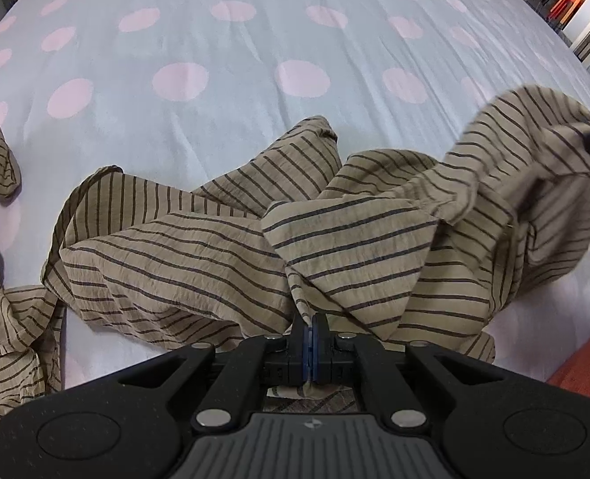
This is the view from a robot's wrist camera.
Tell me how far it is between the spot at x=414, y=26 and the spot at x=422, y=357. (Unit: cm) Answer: Roughly 56.3cm
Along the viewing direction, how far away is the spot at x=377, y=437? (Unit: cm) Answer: Roughly 5.2cm
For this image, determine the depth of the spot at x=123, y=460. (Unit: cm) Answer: Roughly 4.3cm
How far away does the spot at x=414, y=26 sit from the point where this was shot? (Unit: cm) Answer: Roughly 44.9cm
